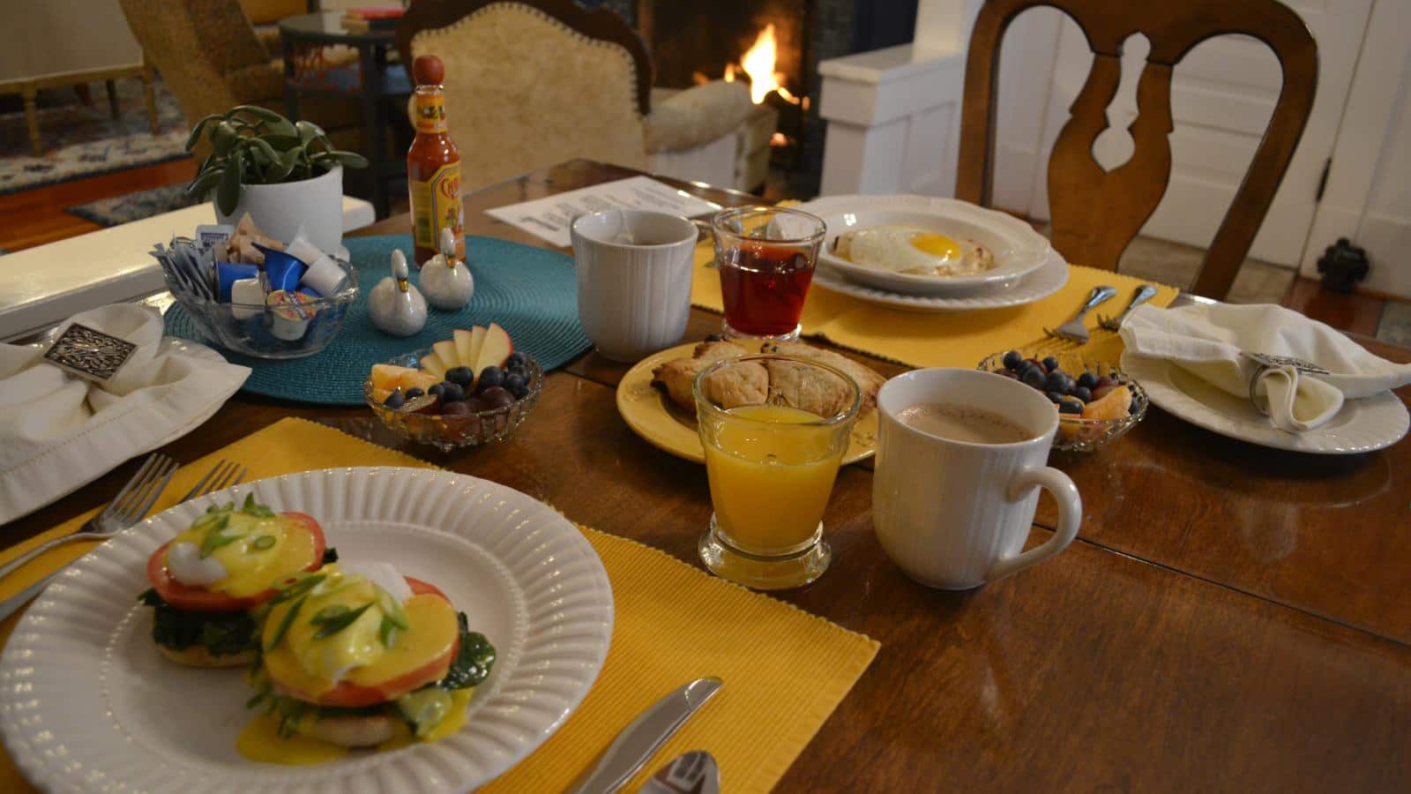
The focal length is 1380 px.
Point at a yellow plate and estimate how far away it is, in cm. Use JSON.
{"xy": [682, 422], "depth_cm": 92.9}
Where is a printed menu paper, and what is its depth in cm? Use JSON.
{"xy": [599, 199], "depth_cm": 139.8}
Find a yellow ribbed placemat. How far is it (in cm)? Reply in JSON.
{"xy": [945, 328], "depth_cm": 112.2}
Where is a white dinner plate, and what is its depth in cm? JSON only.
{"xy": [936, 218], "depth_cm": 127.4}
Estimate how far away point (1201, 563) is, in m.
0.842
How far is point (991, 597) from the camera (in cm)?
80.9
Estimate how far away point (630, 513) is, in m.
0.866
